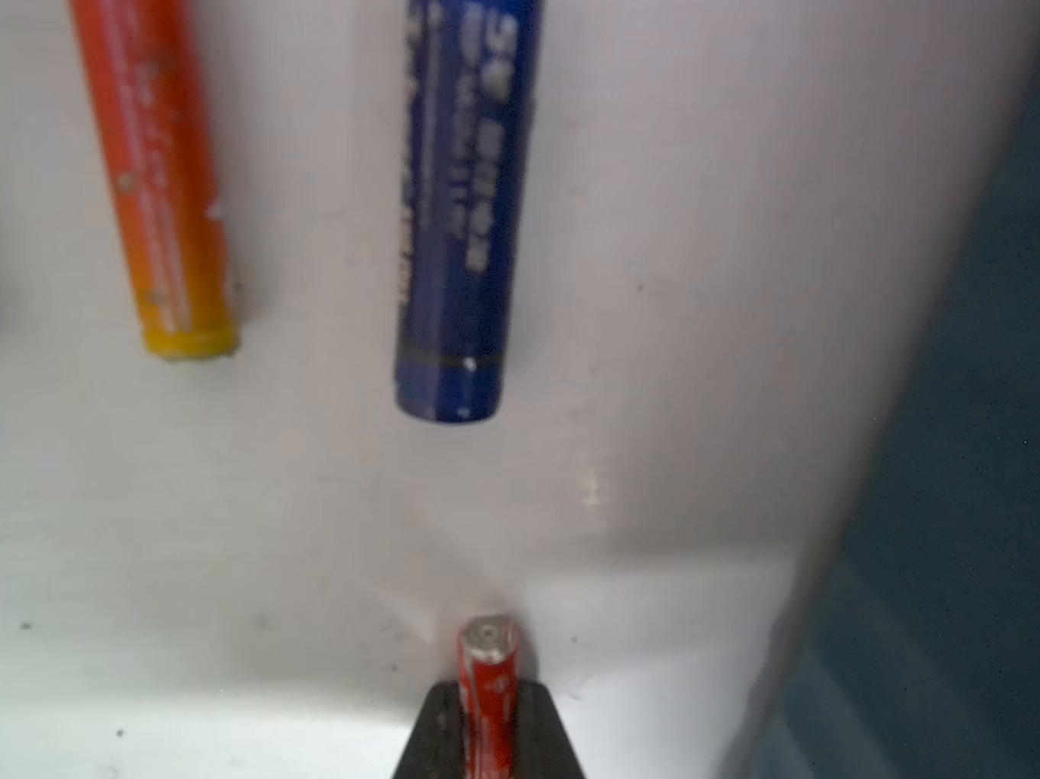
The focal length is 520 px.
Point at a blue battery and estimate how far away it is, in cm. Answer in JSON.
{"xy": [474, 18], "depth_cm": 4.5}
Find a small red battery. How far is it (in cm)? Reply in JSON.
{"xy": [489, 638], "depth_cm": 8.5}
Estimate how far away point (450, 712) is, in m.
0.085
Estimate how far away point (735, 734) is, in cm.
10.6
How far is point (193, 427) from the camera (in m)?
0.070
